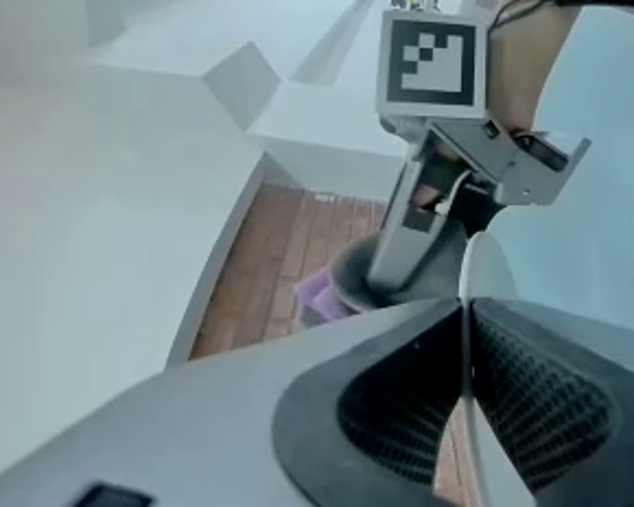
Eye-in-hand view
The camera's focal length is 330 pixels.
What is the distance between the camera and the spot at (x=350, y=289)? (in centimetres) 24.4 cm.
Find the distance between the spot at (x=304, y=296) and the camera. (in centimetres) 28.5 cm.
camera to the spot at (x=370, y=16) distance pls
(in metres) 3.098 m.
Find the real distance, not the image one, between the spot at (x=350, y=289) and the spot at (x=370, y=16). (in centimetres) 390.0 cm.
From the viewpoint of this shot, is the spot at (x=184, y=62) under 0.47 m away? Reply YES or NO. NO.
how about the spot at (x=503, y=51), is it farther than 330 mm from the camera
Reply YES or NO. NO.
